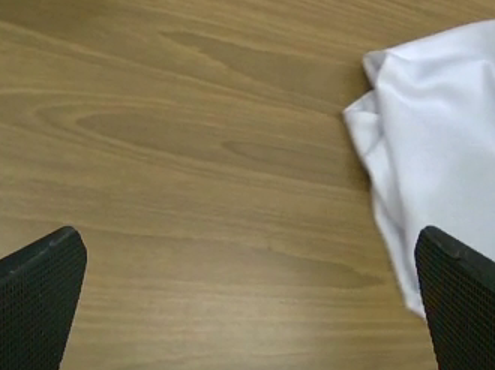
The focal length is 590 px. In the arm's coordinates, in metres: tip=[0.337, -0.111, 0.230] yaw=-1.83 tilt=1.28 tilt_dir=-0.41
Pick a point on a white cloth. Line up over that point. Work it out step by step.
White cloth: pixel (488, 128)
Going straight down, the gripper lands at: (92, 328)
Offset right in the image ≈ 0.279 m
Offset up in the image ≈ 0.159 m
Image right, in the arm's axes = (cos(yaw), sin(yaw)) = (cos(-1.83), sin(-1.83)) = (-0.256, -0.967)
Image up, in the arm's axes = (-sin(yaw), cos(yaw)) = (0.967, -0.256)
Move = offset right × image right + offset up × image up = 0.279 × (-0.256, -0.967) + 0.159 × (0.967, -0.256) = (0.082, -0.310) m
Goal = tip + move = (0.337, -0.111) + (0.082, -0.310) = (0.419, -0.421) m
Length of the move = √(0.082² + (-0.310)²) = 0.321 m
Already lined up (within 0.02 m)? 0.321 ≥ 0.02, so no
